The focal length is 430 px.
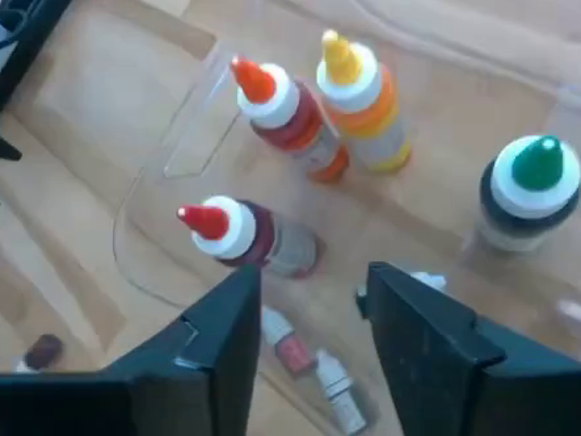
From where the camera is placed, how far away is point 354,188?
0.276 meters

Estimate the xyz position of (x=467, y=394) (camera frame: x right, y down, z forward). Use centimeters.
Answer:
(2.6, 2.6, 6.3)

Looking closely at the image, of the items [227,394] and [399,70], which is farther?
[399,70]

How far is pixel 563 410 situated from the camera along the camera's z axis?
0.045 metres

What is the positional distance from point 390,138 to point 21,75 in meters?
0.411

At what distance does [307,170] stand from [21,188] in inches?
11.76

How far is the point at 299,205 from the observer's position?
0.288 m

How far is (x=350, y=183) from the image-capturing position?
0.913 feet

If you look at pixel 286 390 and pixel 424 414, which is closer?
pixel 424 414

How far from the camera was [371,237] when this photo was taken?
0.871ft

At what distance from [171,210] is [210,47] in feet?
0.455

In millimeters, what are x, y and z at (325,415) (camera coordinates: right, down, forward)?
(21, 117, 253)

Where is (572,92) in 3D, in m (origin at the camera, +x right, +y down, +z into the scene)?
(0.160, -0.071, 0.241)

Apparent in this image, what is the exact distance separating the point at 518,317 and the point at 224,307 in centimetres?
20.3

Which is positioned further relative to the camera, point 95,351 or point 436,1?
point 95,351

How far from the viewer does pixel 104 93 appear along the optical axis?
0.385m

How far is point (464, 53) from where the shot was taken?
269 millimetres

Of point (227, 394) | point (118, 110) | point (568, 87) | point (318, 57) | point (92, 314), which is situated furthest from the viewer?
point (118, 110)

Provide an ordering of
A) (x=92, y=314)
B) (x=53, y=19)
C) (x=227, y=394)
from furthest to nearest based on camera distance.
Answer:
(x=53, y=19) → (x=92, y=314) → (x=227, y=394)

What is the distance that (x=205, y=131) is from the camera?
0.331 metres

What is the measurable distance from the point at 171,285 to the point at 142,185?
8.8 centimetres

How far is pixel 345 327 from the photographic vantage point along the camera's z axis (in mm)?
260

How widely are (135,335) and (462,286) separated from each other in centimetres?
22.9
